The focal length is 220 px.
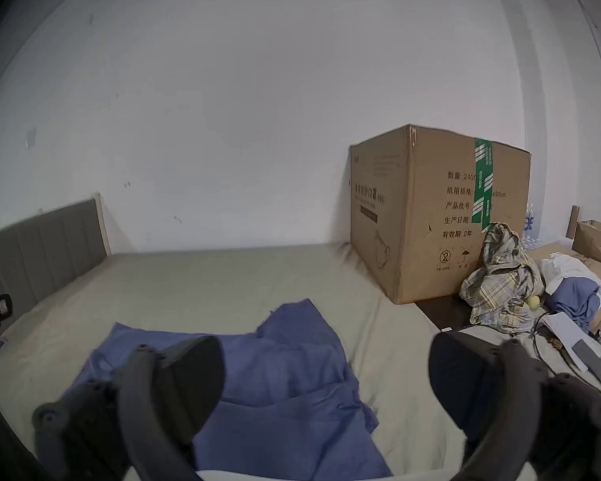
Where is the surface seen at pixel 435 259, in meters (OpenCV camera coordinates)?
(0.381, 0.058, 0.558)

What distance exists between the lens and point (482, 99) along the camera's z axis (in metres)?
0.88

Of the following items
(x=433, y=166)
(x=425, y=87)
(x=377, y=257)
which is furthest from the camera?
(x=425, y=87)

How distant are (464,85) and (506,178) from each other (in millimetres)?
886

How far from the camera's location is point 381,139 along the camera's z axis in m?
0.64

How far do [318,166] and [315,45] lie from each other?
0.64 meters

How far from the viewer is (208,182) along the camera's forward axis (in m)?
1.05

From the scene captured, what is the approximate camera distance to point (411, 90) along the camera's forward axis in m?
0.90

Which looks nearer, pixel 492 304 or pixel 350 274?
pixel 492 304

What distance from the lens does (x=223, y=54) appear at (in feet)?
2.74

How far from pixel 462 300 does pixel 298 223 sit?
81.6cm

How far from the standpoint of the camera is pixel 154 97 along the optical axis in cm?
88.8

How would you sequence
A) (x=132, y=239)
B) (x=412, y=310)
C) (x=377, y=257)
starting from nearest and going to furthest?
(x=412, y=310) → (x=377, y=257) → (x=132, y=239)

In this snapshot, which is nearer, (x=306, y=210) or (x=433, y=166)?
(x=433, y=166)

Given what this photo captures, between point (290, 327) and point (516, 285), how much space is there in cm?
59.4

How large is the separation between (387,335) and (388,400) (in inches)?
7.29

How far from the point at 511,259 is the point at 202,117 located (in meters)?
1.37

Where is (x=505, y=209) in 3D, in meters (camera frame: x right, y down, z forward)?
(0.647, -0.095, 0.507)

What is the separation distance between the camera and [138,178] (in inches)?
40.33

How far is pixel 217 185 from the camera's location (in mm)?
1058

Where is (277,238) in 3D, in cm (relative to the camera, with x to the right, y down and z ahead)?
(-12.0, -1.2, 115.1)

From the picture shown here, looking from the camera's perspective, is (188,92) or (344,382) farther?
(188,92)

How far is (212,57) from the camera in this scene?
83.8 centimetres
